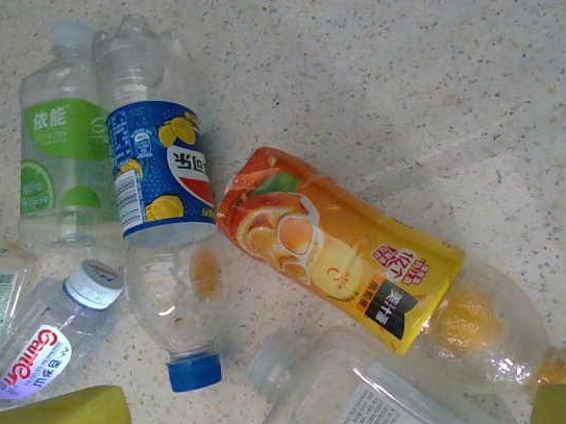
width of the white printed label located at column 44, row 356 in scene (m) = 0.025
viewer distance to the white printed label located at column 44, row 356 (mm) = 256
